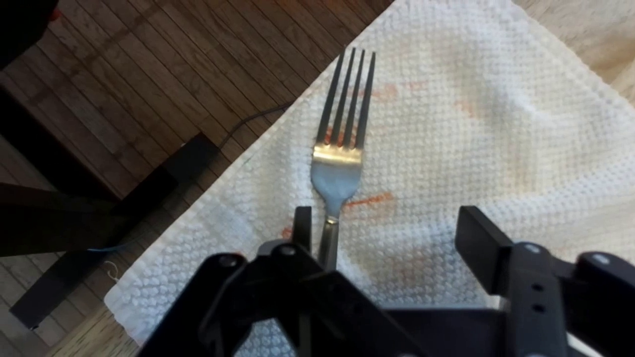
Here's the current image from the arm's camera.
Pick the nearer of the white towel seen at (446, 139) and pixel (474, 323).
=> Pixel (474, 323) is the nearer one.
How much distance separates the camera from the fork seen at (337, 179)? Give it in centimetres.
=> 19.3 centimetres, roughly.
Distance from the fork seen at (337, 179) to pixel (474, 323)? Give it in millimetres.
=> roughly 113 millimetres
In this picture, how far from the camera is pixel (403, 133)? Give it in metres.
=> About 0.202 metres.
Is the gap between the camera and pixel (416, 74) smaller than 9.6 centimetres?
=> No
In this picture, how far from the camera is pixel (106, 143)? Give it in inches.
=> Its depth is about 43.0 inches.
